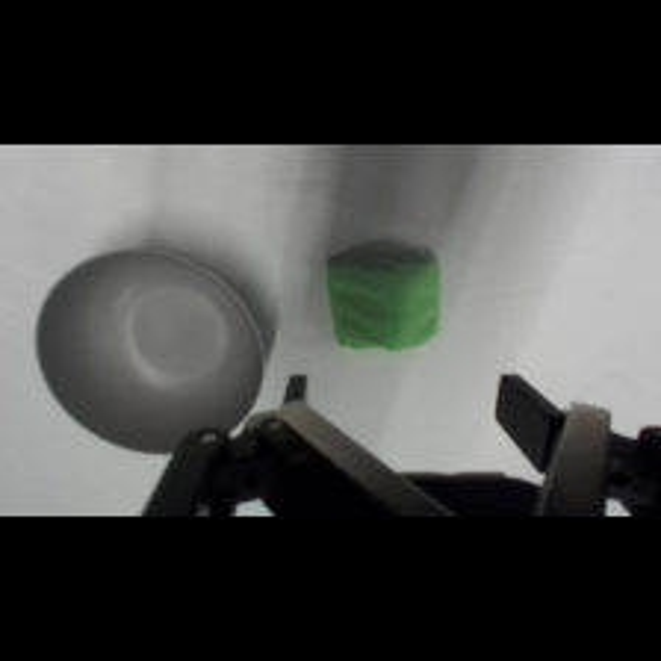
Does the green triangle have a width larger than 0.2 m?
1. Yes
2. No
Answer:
2.
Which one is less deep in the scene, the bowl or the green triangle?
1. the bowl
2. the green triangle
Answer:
2.
